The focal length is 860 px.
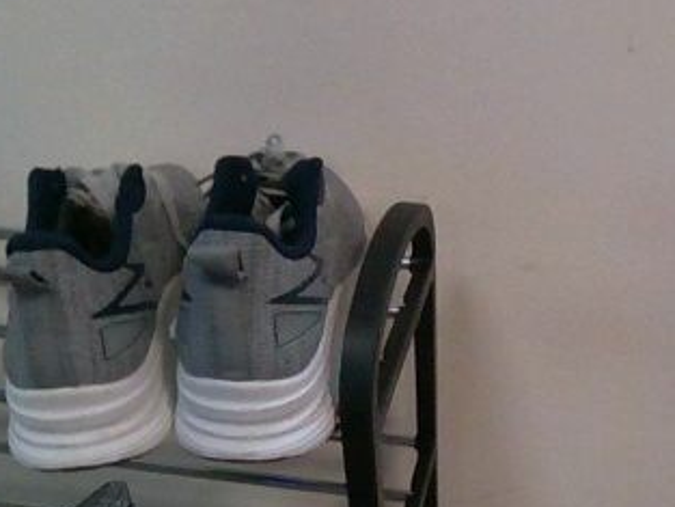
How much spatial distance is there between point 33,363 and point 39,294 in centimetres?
3.6

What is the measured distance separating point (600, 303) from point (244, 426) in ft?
0.857

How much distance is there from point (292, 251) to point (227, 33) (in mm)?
191

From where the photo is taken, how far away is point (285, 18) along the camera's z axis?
529 millimetres

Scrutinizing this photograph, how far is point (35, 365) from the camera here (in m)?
0.427

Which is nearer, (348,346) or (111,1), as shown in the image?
(348,346)

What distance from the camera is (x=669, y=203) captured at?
519mm

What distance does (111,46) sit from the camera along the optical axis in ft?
1.858

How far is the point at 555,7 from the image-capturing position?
0.488 metres

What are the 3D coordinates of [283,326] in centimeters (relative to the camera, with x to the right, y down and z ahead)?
(-2.5, 3.6, 41.7)

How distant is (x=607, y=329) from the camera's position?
1.859ft

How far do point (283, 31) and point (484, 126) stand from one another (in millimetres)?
133

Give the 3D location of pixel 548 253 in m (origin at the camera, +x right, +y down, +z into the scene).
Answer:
(0.137, 0.000, 0.550)

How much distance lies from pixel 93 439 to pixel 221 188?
14.0 cm

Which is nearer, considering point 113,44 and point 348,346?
point 348,346

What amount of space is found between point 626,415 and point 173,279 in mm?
337

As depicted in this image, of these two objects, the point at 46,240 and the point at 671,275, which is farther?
the point at 671,275

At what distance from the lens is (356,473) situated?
1.241 ft

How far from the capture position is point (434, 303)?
1.887ft

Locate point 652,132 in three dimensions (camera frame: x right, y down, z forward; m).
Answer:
(0.188, -0.072, 0.504)

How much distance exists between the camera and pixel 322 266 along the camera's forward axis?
429 millimetres
